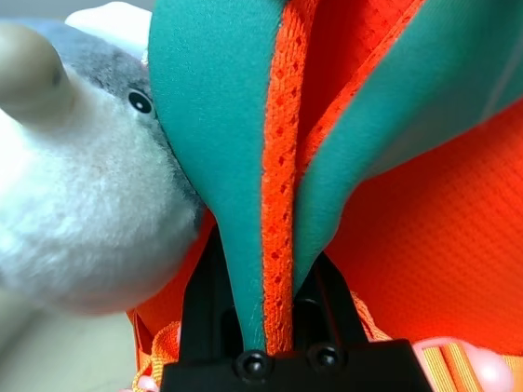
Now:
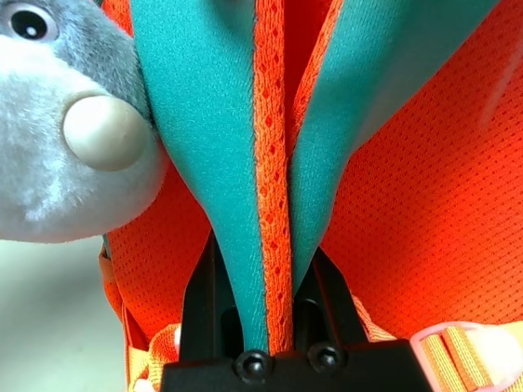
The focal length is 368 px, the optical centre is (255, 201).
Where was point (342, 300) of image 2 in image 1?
on the gripper
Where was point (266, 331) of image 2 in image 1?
moved
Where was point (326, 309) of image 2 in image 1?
on the gripper
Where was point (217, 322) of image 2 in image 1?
on the gripper
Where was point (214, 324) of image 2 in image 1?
on the gripper
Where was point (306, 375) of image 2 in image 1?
on the gripper
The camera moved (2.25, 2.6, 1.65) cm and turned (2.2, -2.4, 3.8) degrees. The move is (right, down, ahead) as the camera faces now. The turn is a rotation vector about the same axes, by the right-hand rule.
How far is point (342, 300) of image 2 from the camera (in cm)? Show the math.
Match in image 1: it moves with the camera, so can't triangulate
Estimated depth: about 8.6 cm
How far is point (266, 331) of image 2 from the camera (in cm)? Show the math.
Match in image 1: it moved, so can't triangulate
Estimated depth: about 8.1 cm
